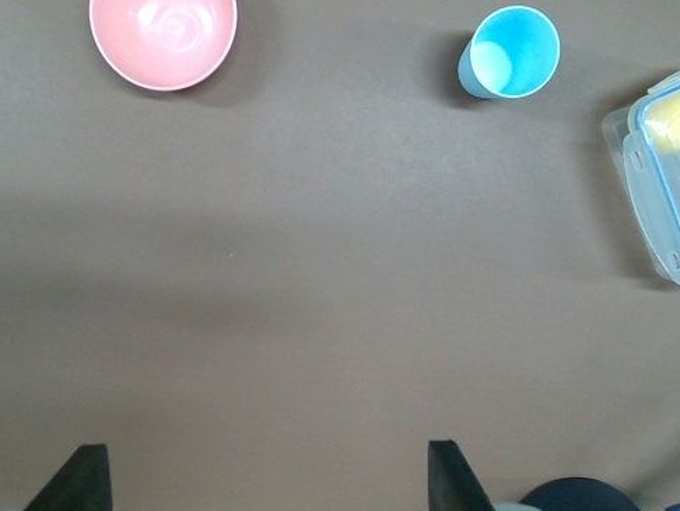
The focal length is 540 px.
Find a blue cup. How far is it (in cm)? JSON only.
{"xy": [510, 56], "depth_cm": 53.5}
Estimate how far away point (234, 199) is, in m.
0.57
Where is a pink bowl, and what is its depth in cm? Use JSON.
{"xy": [161, 3], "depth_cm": 52.8}
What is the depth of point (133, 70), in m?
0.52
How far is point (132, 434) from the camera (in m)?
0.61
